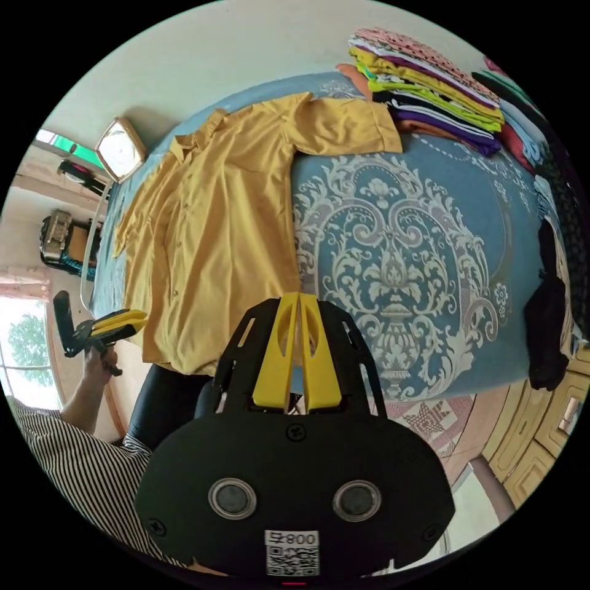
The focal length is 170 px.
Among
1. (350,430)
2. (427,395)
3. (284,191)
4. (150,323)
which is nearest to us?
(350,430)

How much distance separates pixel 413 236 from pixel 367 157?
0.19 metres

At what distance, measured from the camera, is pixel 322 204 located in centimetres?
27.5

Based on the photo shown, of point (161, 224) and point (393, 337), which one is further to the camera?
point (161, 224)

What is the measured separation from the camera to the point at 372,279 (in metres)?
0.25

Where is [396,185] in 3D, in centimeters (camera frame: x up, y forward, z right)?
(20.5, 24.0, 18.1)

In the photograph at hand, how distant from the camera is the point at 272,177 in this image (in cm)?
29.5

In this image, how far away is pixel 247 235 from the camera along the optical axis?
0.976ft

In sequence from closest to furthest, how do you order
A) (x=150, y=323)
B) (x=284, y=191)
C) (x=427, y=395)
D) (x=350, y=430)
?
(x=350, y=430) < (x=427, y=395) < (x=284, y=191) < (x=150, y=323)

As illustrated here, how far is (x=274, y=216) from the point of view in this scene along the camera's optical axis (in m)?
0.29

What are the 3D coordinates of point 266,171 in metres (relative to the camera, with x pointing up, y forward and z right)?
(0.272, 0.304, -0.065)

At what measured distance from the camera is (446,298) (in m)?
0.21

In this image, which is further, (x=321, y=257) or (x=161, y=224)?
(x=161, y=224)

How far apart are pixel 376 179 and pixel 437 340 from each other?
297 millimetres

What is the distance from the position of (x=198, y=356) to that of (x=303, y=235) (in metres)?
0.32

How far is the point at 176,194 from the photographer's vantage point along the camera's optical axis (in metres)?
0.39

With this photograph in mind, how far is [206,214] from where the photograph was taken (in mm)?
337

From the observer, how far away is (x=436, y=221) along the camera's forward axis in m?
0.22

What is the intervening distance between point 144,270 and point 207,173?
0.35 metres

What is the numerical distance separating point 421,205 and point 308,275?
0.24m

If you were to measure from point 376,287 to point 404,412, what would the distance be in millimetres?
910

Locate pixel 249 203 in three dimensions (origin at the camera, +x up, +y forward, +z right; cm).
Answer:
(19.1, 30.4, -9.5)

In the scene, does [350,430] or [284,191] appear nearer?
[350,430]
